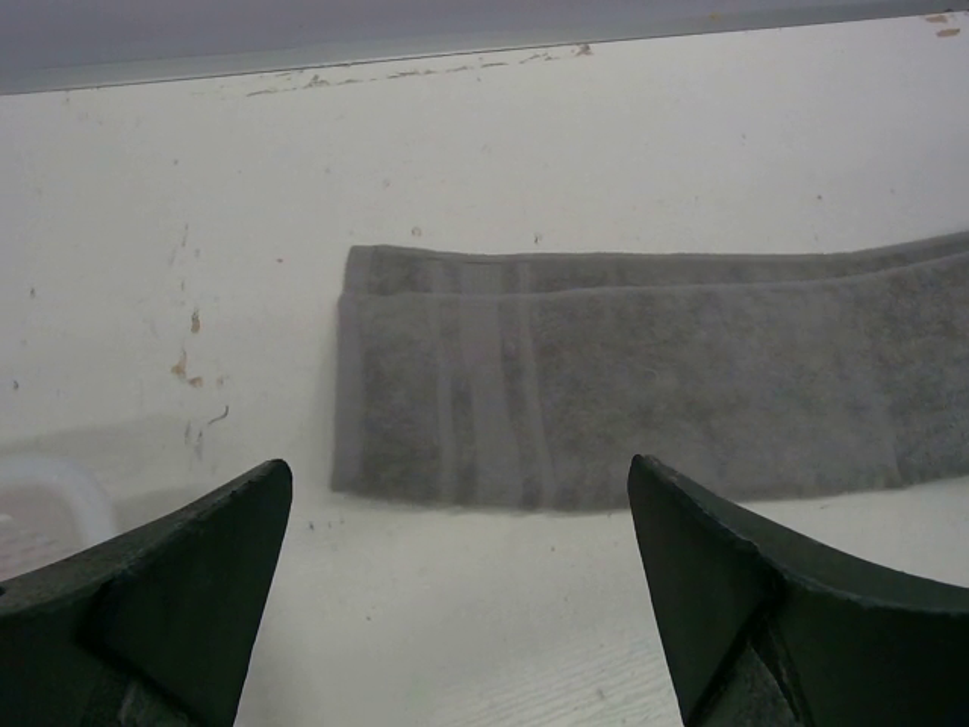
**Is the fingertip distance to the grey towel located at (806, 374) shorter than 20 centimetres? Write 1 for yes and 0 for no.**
0

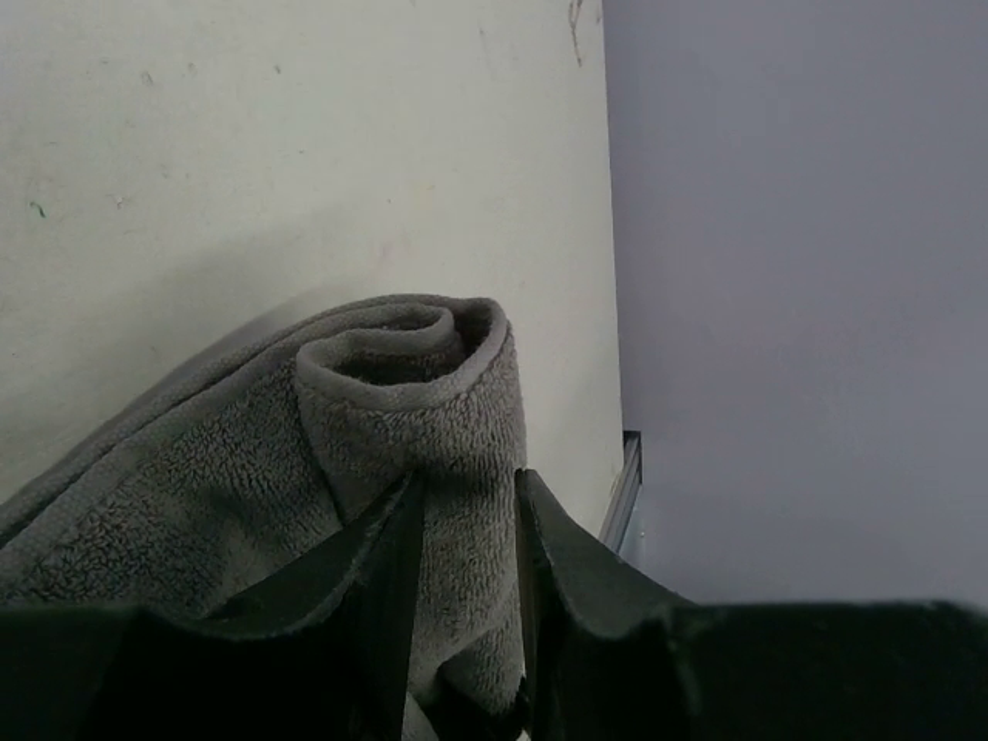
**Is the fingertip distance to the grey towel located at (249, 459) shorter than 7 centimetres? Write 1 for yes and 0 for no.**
1

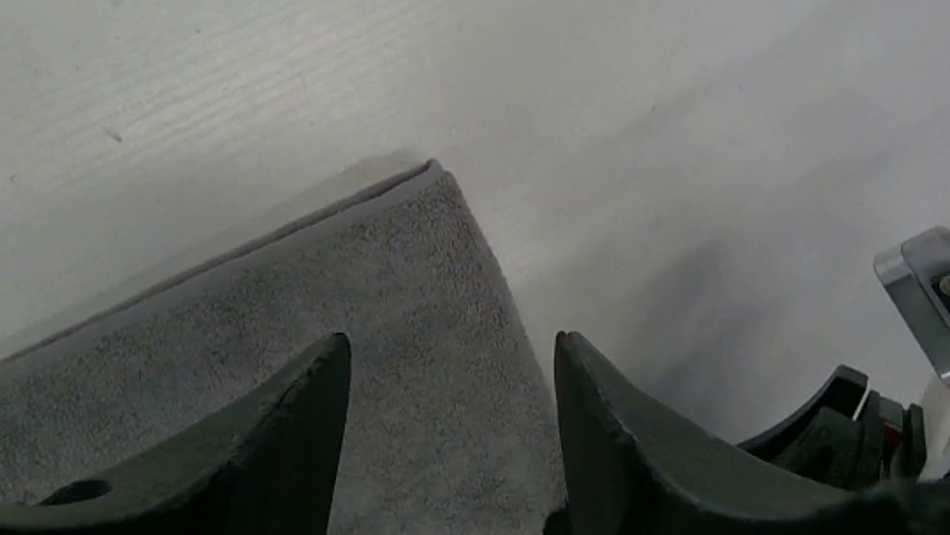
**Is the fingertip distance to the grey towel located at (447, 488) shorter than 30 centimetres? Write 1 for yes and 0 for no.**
1

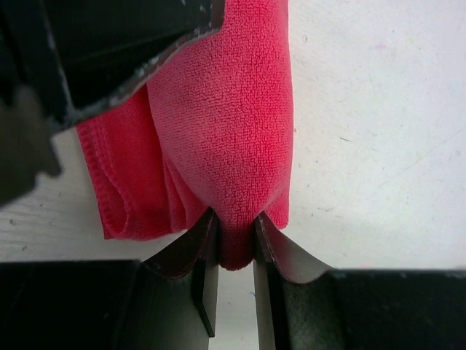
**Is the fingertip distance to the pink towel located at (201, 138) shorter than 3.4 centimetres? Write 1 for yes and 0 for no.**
0

